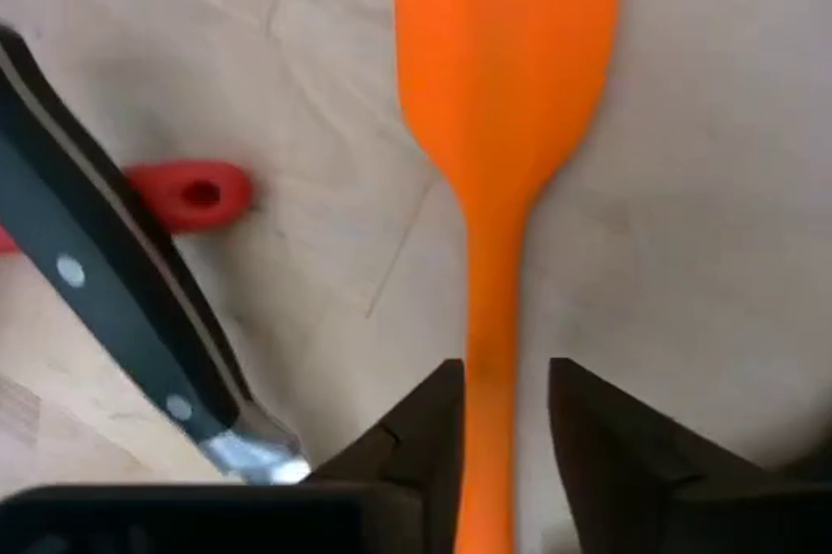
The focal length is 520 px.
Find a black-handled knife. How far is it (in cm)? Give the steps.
Location: (101, 273)
Edge pixels: (57, 292), (154, 219)
Size in the image = sqrt((154 - 57)^2 + (292 - 219)^2) = 121 px
Actual size ≈ 2.4 cm
Distance = focal length * actual size / size in the image = 520 * 2.4 / 121 = 10.3 cm
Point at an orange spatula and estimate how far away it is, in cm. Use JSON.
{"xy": [502, 144], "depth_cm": 9.4}
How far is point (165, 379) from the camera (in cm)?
11.2
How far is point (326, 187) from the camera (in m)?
0.11
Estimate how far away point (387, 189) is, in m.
0.11
